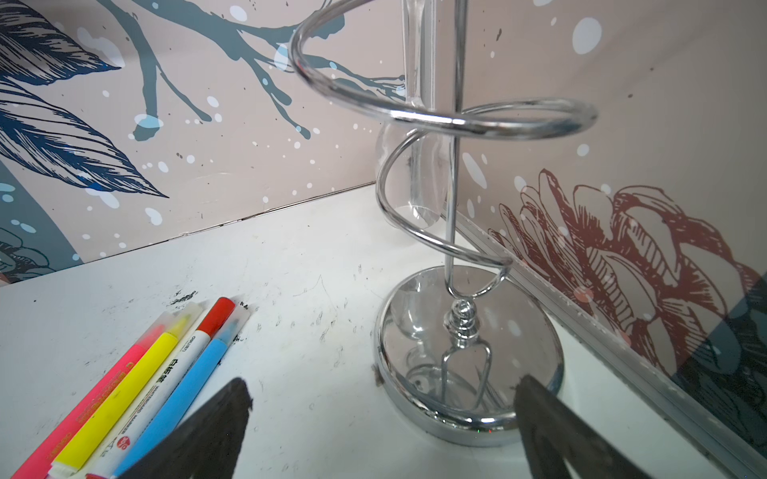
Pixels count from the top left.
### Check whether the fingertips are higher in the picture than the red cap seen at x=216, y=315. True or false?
False

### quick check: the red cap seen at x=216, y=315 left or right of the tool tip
left

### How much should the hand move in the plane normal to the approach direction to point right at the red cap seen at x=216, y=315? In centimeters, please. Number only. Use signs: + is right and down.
(-16.4, 9.5)

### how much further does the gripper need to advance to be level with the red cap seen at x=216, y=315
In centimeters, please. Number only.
14.0

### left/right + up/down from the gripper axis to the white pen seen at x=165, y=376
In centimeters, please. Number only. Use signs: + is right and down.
(-17.7, 10.4)

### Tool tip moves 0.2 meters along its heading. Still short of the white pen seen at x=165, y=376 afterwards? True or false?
False

